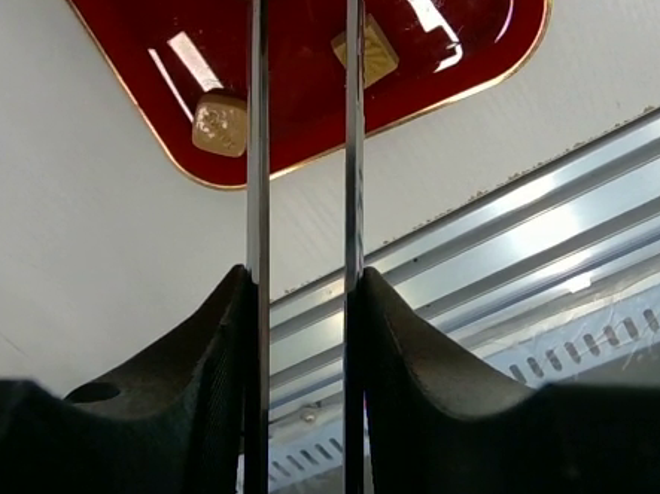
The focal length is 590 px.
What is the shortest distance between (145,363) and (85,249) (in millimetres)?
239

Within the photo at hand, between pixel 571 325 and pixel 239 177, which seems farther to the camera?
pixel 571 325

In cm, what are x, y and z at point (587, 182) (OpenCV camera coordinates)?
(12.1, -3.1, 27.5)

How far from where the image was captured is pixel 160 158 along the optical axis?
0.28 meters

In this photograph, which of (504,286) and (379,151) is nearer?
(379,151)

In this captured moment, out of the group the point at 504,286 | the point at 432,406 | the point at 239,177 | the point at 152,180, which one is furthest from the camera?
the point at 504,286

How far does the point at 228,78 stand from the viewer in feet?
0.82

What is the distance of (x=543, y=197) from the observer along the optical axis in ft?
0.92

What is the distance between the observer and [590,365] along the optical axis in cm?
33.7

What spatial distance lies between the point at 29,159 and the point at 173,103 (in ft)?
0.27

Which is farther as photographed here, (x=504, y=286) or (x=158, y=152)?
(x=504, y=286)

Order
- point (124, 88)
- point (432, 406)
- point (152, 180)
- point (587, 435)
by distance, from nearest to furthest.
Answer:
point (587, 435)
point (432, 406)
point (124, 88)
point (152, 180)

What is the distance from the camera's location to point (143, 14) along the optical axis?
0.775 ft

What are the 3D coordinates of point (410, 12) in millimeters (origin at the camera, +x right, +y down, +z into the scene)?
(33, -95, 233)

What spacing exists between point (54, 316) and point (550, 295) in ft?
0.90

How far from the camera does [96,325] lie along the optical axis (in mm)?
334

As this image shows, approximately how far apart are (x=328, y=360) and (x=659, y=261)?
182 mm

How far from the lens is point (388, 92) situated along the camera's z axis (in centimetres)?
24.8

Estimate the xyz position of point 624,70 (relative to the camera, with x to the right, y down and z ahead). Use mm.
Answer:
(125, -75, 246)

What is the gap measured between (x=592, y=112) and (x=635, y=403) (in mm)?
251

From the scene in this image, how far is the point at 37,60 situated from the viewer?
250 mm

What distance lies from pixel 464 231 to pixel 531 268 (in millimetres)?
43

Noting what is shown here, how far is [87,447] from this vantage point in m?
0.04
